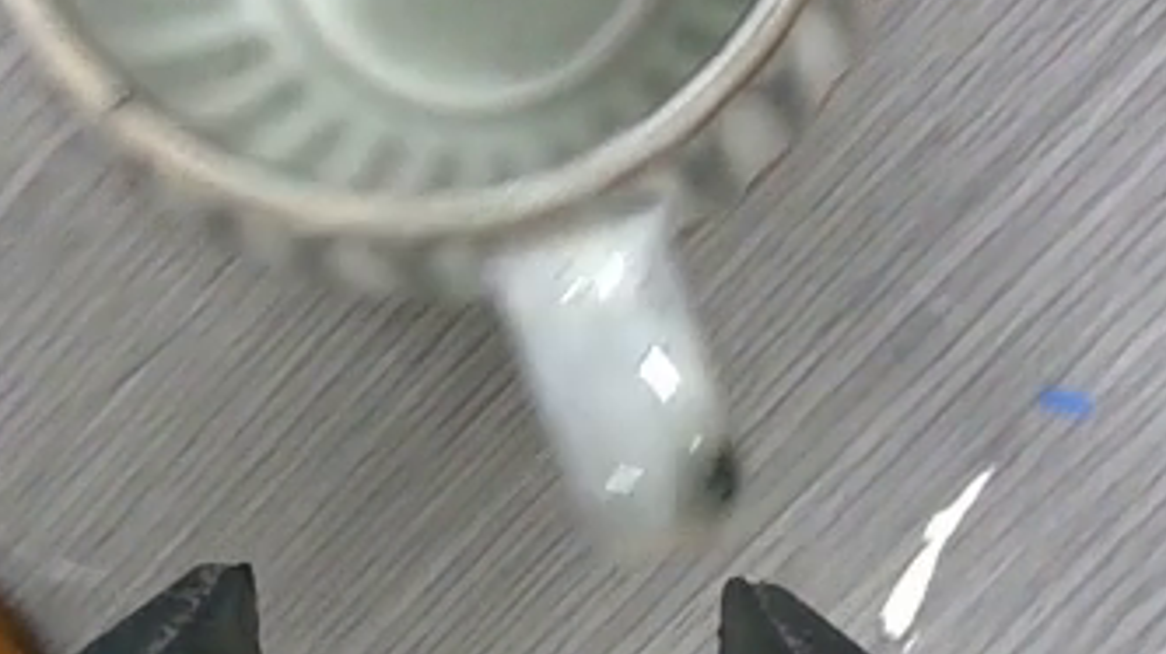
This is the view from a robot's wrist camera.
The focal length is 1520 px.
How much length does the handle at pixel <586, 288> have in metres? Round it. 0.03 m
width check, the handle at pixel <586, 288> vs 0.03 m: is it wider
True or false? False
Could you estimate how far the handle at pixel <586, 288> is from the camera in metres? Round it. 0.15 m
